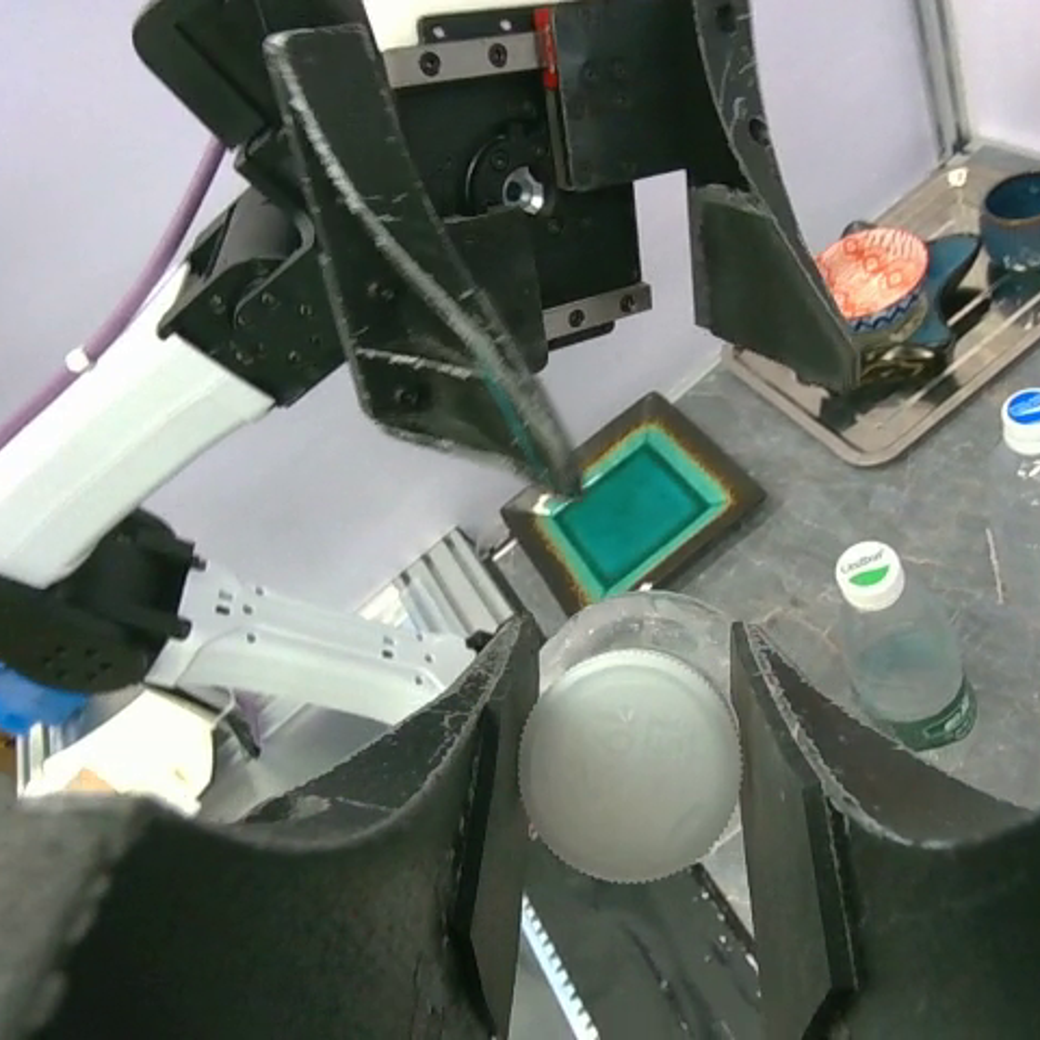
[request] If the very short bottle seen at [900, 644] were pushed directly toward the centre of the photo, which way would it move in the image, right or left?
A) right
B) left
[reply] B)
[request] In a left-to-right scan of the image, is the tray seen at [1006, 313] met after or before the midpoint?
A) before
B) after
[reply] B)
